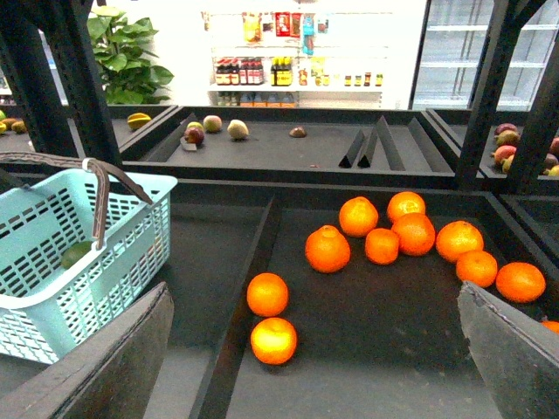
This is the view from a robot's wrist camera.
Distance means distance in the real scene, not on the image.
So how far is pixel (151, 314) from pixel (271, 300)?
~55.0 cm

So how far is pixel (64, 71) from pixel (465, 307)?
~99.1 cm

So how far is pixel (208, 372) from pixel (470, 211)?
~77.0 cm

